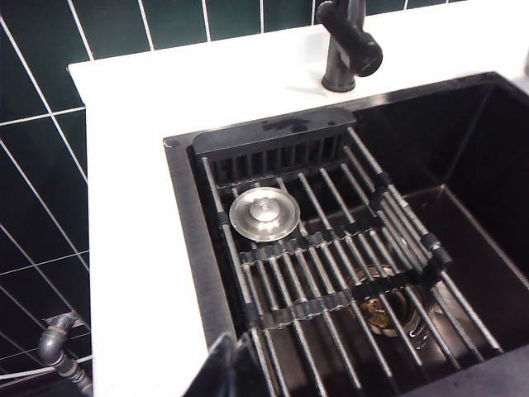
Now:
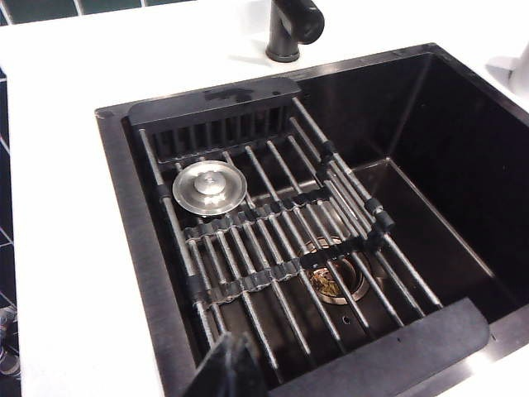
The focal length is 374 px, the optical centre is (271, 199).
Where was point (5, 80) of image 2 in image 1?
[84, 109]
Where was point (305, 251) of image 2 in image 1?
[357, 282]
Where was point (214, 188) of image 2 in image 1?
[268, 214]
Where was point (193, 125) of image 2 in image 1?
[251, 153]
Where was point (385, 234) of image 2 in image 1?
[442, 271]
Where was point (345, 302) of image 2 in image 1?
[395, 335]
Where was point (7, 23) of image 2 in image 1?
[89, 59]
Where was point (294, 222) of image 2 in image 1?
[346, 252]
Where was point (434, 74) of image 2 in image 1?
[494, 103]
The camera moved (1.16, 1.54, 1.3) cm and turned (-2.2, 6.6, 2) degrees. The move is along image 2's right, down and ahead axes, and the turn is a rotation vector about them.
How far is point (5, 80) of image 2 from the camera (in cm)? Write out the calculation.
In image 1: (84, 109)
Lens distortion: small
With the camera's turn undone = (84, 109) rotated by (2.2, -6.6, -2) degrees = (21, 95)
Disparity in x = 21 - 5 = 16 px
Pixels from centre = 21 - 271 = -250 px
Depth = (focal length * move right - pixels from centre * move ahead) / disparity = (374 * 1.16 - (-250) * 1.3) / 16 = (433.84 - (-325)) / 16 = 758.84 / 16 = 47.4 cm
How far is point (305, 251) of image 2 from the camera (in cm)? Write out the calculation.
In image 1: (357, 282)
Lens distortion: small
With the camera's turn undone = (357, 282) rotated by (2.2, -6.6, -2) degrees = (315, 263)
Disparity in y = 263 - 251 = 12 px
Pixels from centre = 263 - 199 = 64 px
Depth = (focal length * move down - pixels from centre * move ahead) / disparity = (374 * 1.54 - 64 * 1.3) / 12 = (575.96 - 83.2) / 12 = 492.76 / 12 = 41.1 cm
